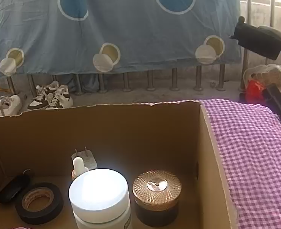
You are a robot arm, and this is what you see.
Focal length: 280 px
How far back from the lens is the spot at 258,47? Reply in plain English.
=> In this image, the depth of the spot at 258,47 is roughly 1.077 meters.
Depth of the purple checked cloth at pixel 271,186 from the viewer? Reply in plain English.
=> The purple checked cloth at pixel 271,186 has a depth from the camera of 0.356 meters.
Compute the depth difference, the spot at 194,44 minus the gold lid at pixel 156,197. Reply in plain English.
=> Taking the gold lid at pixel 156,197 as the reference, the spot at 194,44 is farther away by 1.197 meters.
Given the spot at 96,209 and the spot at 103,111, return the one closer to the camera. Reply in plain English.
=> The spot at 96,209 and the spot at 103,111 differ in depth, and the closer of them is the spot at 96,209.
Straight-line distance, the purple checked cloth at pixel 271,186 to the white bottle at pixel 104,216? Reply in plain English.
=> A straight line from the purple checked cloth at pixel 271,186 to the white bottle at pixel 104,216 would be 0.258 meters long.
